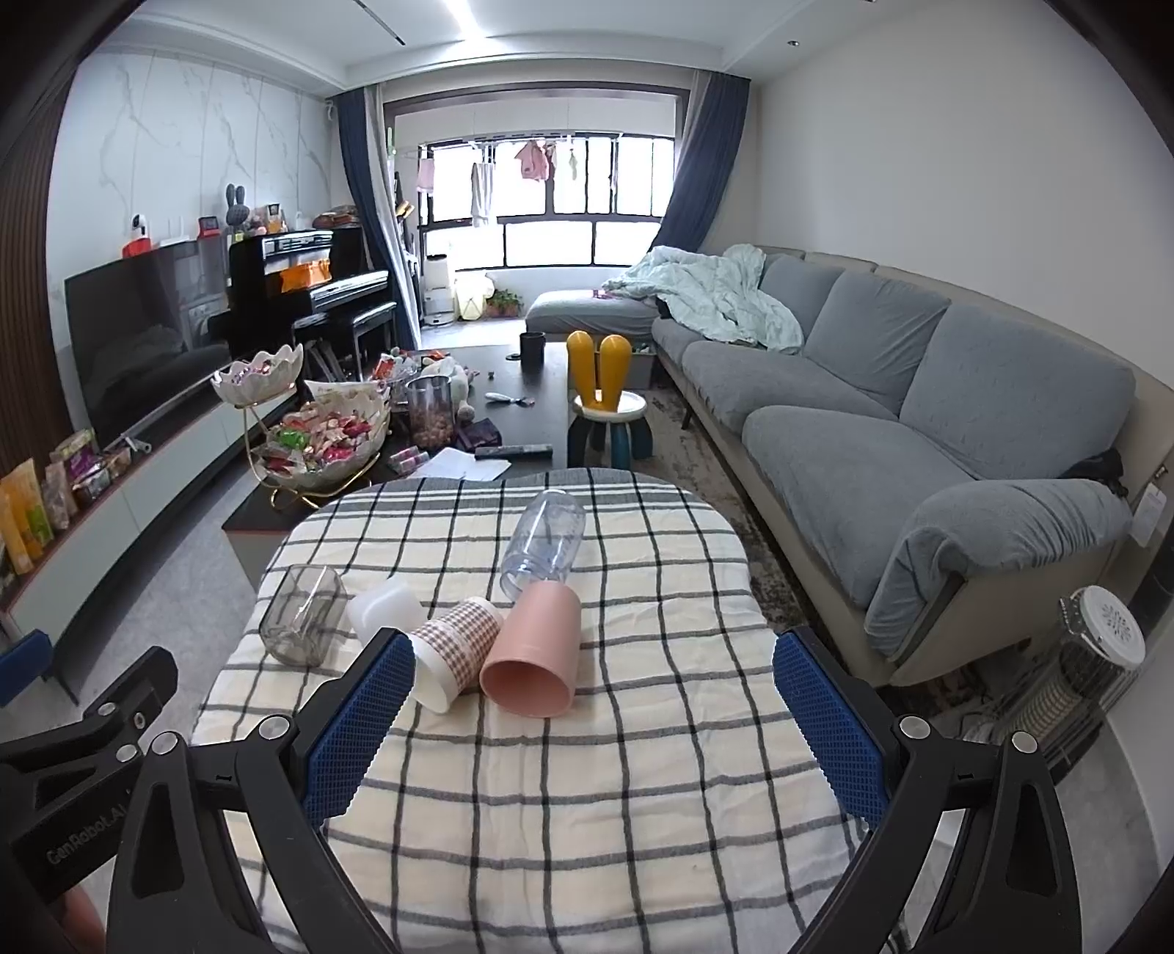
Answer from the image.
So which is further, the pink cup at 536,687 or the cloth at 711,293? the cloth
Tell me the width of the pink cup at 536,687 in the real world. 0.07 m
For the log: distance between the pink cup at 536,687 and the cloth at 711,293? 2.38 m
